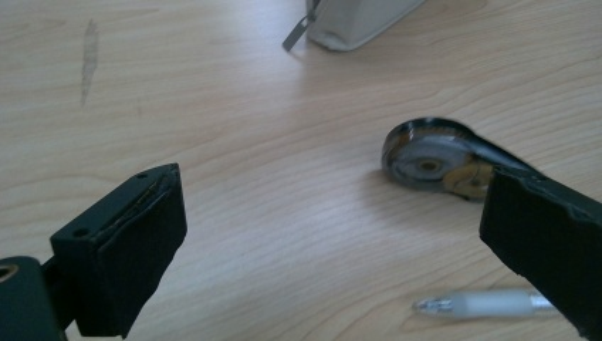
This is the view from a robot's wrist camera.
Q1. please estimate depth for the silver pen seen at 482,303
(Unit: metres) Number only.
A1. 0.143

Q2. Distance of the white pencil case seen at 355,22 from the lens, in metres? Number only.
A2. 0.223

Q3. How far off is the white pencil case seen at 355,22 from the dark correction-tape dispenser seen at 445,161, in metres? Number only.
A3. 0.132

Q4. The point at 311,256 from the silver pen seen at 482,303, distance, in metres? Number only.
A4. 0.083

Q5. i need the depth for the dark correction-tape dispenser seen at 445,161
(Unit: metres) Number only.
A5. 0.147

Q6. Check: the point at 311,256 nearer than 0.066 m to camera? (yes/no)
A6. no

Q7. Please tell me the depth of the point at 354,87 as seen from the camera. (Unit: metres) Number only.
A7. 0.221

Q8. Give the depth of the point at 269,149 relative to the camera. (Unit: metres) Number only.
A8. 0.189

